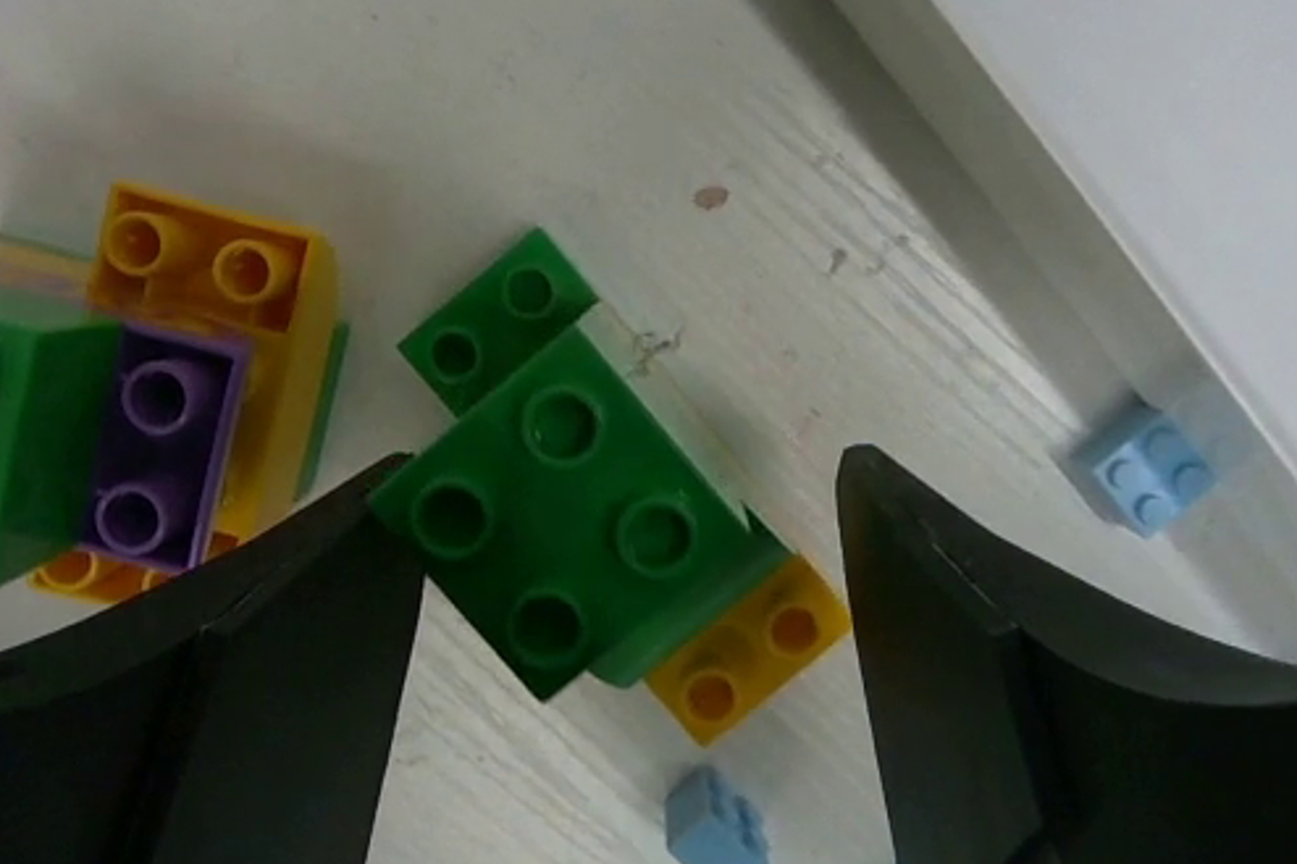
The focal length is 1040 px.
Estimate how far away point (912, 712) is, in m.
0.108
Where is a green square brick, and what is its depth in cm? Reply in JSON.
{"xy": [563, 521], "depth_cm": 11.6}
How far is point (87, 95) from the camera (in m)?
0.176
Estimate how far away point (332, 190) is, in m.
0.178
